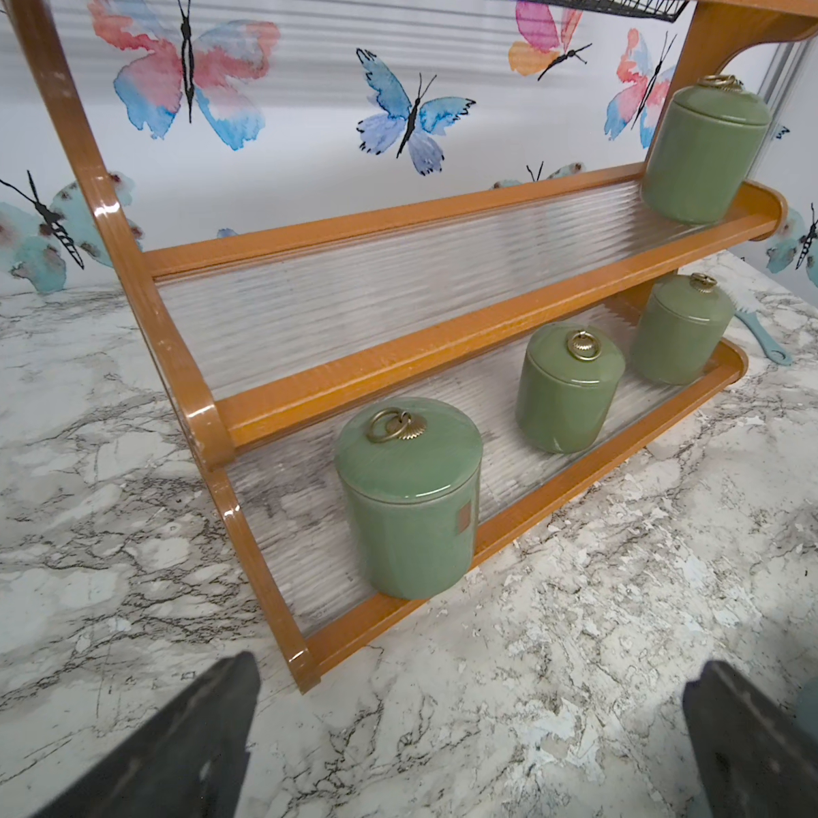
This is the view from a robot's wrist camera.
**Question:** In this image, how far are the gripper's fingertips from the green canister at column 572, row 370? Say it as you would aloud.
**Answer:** twenty-six centimetres

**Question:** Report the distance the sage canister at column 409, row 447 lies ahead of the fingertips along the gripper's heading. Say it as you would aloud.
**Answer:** fourteen centimetres

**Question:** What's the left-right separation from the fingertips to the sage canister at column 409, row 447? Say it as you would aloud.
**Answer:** left by three centimetres

